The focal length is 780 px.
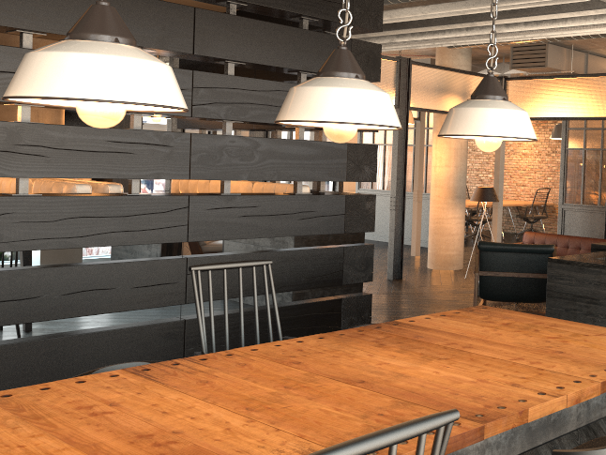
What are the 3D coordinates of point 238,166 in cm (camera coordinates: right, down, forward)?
(-39, -40, 544)

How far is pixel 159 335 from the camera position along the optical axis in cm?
524

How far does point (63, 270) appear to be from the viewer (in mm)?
4885

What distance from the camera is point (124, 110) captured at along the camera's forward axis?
195cm

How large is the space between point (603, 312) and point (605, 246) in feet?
4.67

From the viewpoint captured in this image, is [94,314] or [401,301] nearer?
[94,314]

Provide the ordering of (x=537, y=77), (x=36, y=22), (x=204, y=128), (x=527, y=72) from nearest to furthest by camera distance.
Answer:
(x=36, y=22) → (x=204, y=128) → (x=537, y=77) → (x=527, y=72)

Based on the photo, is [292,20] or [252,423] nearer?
[252,423]

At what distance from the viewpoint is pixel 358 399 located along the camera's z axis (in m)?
2.27

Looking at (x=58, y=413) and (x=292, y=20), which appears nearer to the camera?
(x=58, y=413)

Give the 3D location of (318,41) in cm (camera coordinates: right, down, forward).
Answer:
(11, -132, 572)

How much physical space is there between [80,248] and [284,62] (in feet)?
5.68

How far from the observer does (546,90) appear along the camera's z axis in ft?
33.4

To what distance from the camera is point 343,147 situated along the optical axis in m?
5.93

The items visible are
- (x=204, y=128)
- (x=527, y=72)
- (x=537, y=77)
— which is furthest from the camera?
(x=527, y=72)

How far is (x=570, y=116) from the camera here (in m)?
9.87

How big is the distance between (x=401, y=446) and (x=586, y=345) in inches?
48.6

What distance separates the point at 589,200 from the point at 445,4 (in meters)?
5.60

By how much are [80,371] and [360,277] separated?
2.02m

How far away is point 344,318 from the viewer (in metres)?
6.08

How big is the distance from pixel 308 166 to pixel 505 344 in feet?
10.2

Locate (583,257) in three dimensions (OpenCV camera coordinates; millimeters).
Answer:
(1949, 230, 5300)

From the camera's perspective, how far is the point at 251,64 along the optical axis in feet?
18.0
